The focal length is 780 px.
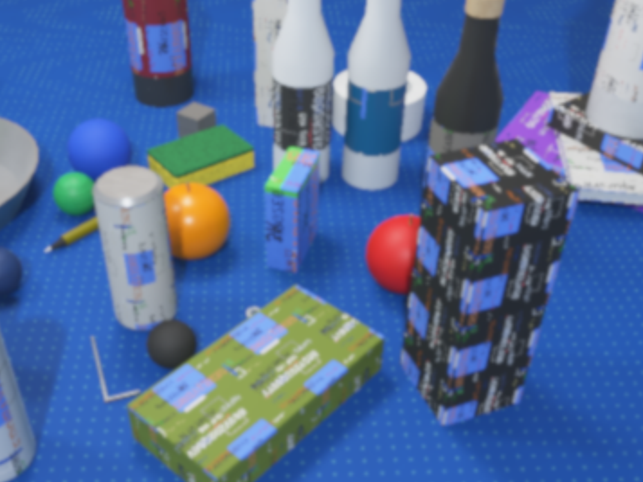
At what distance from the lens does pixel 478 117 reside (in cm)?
68.7

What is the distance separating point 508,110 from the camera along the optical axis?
38.63 inches

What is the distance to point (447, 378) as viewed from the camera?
1.813ft

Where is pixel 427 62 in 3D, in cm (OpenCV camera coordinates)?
(14.6, -24.6, 108.9)

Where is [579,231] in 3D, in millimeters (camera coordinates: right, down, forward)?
(254, -9, 782)

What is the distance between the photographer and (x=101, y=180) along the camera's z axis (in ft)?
1.927

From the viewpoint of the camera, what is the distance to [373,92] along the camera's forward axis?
0.765m

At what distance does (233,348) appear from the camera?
585 millimetres

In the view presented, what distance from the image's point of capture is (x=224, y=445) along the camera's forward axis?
51.2 centimetres

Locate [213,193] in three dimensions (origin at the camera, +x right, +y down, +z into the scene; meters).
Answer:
(-0.099, -0.043, 0.709)

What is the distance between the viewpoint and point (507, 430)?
0.578m

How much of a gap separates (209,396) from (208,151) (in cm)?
35.6

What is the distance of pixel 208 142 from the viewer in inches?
33.36
